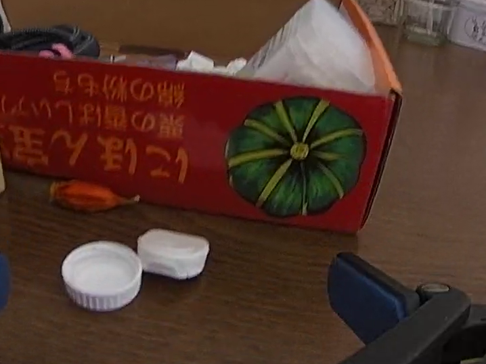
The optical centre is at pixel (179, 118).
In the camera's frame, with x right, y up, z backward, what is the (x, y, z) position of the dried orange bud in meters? [-0.041, -0.028, -0.229]
